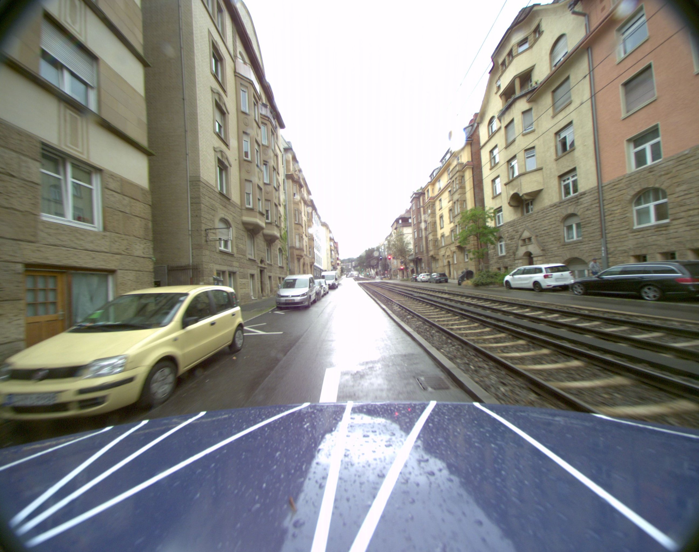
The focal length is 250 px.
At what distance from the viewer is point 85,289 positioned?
21.5 ft

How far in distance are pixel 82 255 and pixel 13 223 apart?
138 centimetres

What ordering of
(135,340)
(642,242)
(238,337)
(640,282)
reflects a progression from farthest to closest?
1. (642,242)
2. (640,282)
3. (238,337)
4. (135,340)

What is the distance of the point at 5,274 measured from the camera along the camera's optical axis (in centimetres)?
489

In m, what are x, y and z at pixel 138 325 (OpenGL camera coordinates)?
(-3.84, -0.85, -4.44)

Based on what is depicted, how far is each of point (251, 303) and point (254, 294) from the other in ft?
3.87

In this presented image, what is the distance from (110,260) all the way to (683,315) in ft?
55.4

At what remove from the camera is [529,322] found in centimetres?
735

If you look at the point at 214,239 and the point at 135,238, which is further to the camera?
the point at 214,239

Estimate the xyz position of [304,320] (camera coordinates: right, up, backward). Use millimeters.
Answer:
(-1882, -1681, -9940)

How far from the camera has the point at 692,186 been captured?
11.4 meters

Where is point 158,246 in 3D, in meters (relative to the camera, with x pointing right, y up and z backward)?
(-8.93, 1.48, -11.41)

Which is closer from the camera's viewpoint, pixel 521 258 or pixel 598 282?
pixel 598 282

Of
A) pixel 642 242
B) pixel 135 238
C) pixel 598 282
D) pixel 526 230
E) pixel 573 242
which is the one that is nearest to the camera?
pixel 135 238

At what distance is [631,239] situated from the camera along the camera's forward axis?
14.0 metres

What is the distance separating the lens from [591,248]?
16.4 m

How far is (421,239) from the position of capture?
176ft

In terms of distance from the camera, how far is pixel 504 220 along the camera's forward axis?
25.3 meters

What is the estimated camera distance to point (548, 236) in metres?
19.8

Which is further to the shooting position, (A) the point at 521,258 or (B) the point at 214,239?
(A) the point at 521,258

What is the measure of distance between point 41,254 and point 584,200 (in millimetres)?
25836

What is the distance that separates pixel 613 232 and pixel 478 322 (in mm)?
14846

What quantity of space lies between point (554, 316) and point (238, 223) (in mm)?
16302
